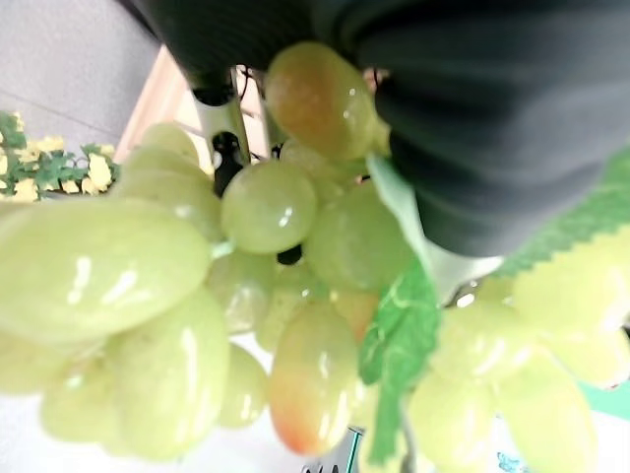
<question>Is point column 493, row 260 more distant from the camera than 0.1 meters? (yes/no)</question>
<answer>no</answer>
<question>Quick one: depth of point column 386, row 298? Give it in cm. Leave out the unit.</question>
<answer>9.0</answer>
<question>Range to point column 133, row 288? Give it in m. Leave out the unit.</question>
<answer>0.063</answer>
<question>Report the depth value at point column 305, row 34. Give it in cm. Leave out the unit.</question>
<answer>8.4</answer>
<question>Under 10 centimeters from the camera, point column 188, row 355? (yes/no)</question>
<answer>yes</answer>
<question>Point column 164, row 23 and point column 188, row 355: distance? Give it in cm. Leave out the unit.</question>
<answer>9.0</answer>
